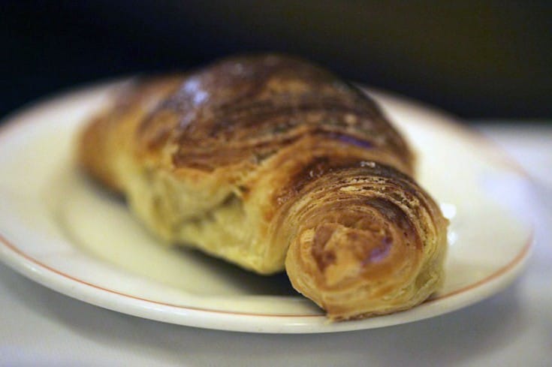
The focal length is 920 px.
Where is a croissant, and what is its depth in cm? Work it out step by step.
Pixel: (277, 180)
Endpoints: (109, 108), (442, 255)
Size in the image = sqrt((442 - 109)^2 + (255 - 108)^2) = 364 px
Actual size: about 10.0 cm
Distance from the camera = focal length * actual size / size in the image = 920 * 10.0 / 364 = 25.3 cm
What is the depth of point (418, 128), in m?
0.349
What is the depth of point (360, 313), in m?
0.214
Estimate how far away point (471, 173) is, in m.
0.311
